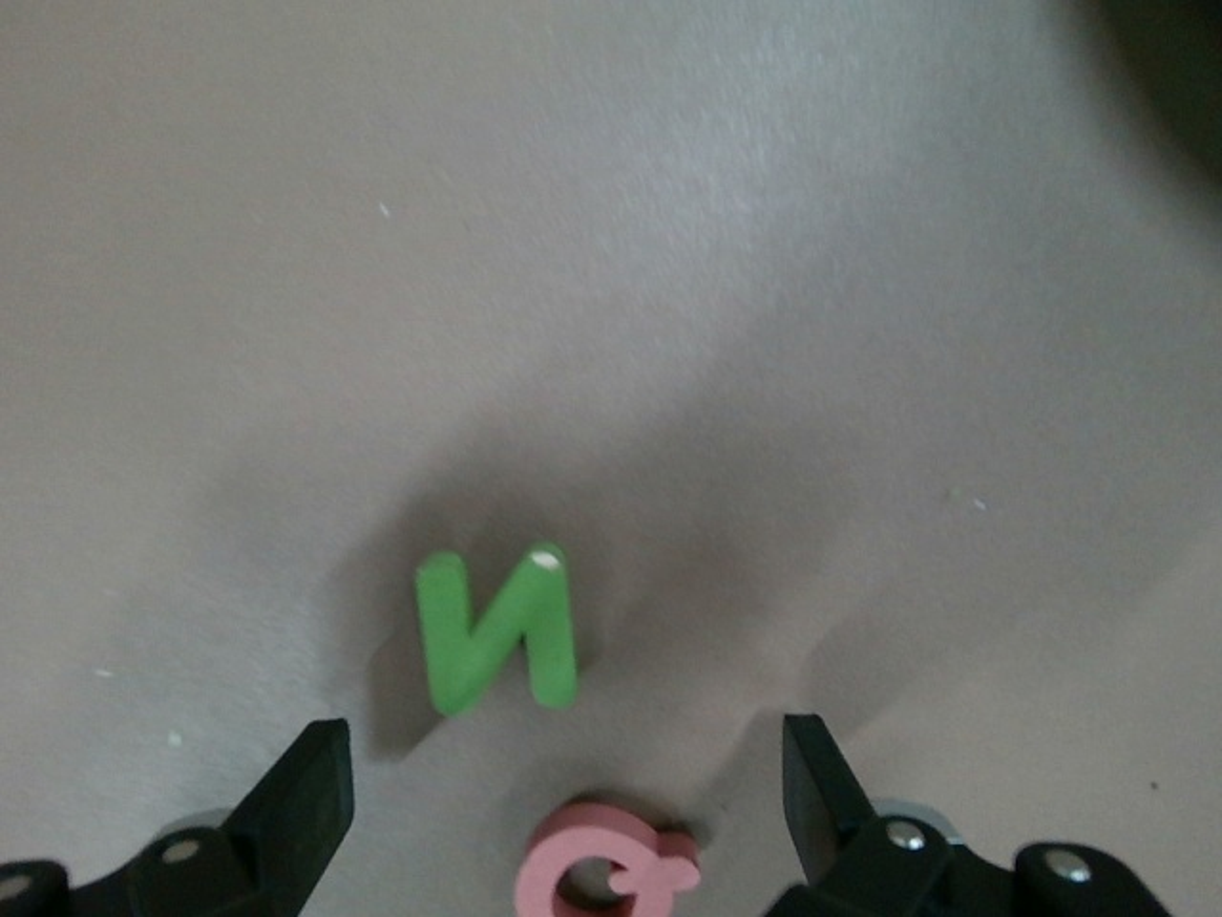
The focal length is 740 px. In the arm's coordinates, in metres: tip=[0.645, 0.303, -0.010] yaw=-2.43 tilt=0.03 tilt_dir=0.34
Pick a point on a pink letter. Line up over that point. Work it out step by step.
Pink letter: at (655, 868)
Going straight down, the gripper lands at: (566, 730)
Error right in the image ≈ 0.019 m
Error up in the image ≈ -0.023 m
Image right, in the arm's axes = (cos(yaw), sin(yaw)) = (cos(-2.43), sin(-2.43)) = (-0.757, -0.653)
Image up, in the arm's axes = (-sin(yaw), cos(yaw)) = (0.653, -0.757)
Move = error right * image right + error up * image up = 0.019 * (-0.757, -0.653) + (-0.023) * (0.653, -0.757) = (-0.029, 0.005) m
Goal = tip + move = (0.645, 0.303) + (-0.029, 0.005) = (0.616, 0.308) m
Length of the move = sqrt((-0.029)^2 + 0.005^2) = 0.029 m
Lined up to begin with (within 0.02 m)? 0.029 >= 0.02, so no
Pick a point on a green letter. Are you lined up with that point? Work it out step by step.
Green letter: at (464, 650)
Going straight down, the gripper lands at: (566, 730)
Error right in the image ≈ -0.019 m
Error up in the image ≈ 0.024 m
Image right, in the arm's axes = (cos(yaw), sin(yaw)) = (cos(-2.43), sin(-2.43)) = (-0.757, -0.653)
Image up, in the arm's axes = (-sin(yaw), cos(yaw)) = (0.653, -0.757)
Move = error right * image right + error up * image up = -0.019 * (-0.757, -0.653) + 0.024 * (0.653, -0.757) = (0.030, -0.006) m
Goal = tip + move = (0.645, 0.303) + (0.030, -0.006) = (0.675, 0.297) m
Length of the move = sqrt(0.030^2 + (-0.006)^2) = 0.031 m
Lined up (within 0.02 m)? 0.031 >= 0.02, so no
